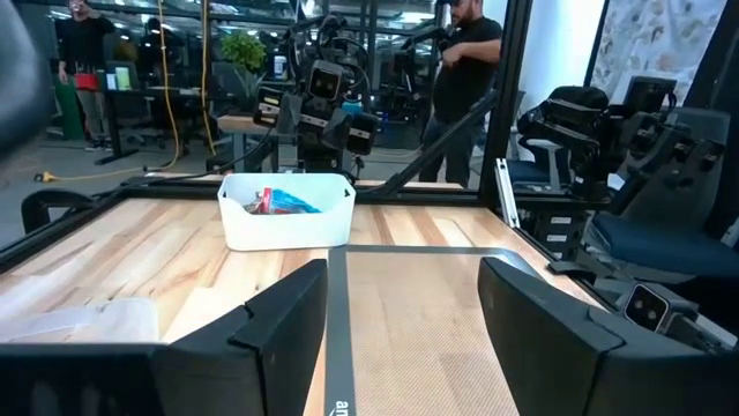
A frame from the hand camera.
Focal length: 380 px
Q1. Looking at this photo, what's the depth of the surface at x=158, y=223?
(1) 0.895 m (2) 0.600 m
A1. 2

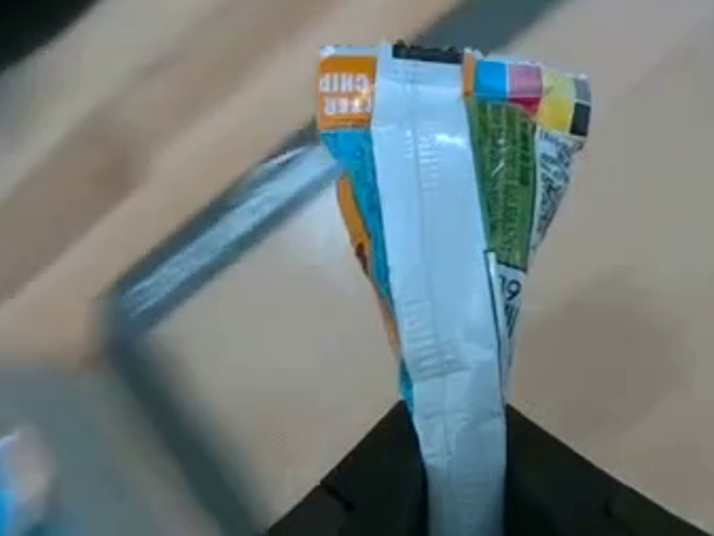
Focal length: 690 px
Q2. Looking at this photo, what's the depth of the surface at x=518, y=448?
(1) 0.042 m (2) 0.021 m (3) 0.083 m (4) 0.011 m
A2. 3

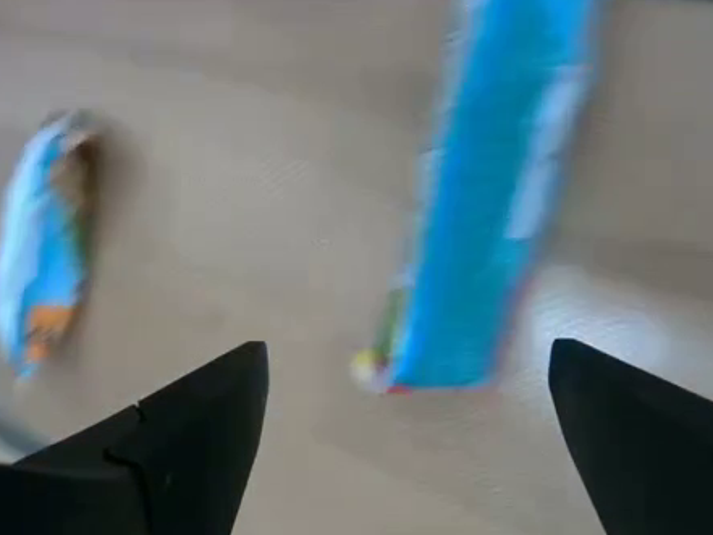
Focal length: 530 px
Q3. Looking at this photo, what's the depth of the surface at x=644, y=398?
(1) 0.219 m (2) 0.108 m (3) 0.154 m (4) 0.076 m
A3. 4

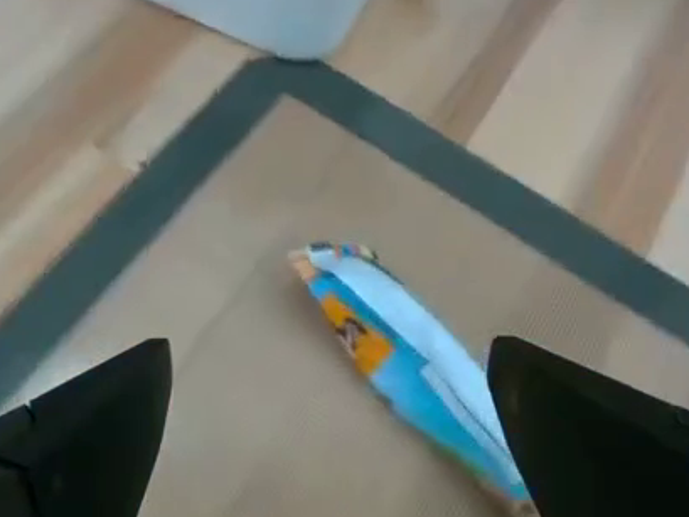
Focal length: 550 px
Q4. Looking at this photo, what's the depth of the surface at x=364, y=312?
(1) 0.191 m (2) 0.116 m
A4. 1

